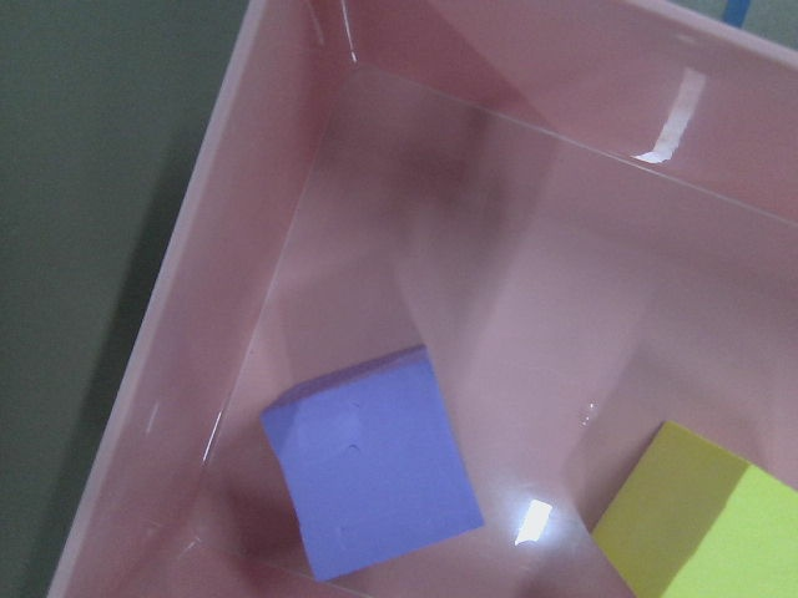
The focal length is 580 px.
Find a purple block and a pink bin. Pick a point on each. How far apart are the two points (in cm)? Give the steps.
Purple block: pixel (374, 480), depth ≈ 19.2 cm
Pink bin: pixel (187, 374), depth ≈ 19.1 cm
Offset in the image plane ≈ 7.1 cm
Depth offset = 19.2 − 19.1 = 0.1 cm
Distance = √(offset in the image plane² + depth offset²) = √(7.1² + 0.1²) = 7.1 cm
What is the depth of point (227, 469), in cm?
25.5
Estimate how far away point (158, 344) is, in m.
0.159
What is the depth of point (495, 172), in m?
0.251
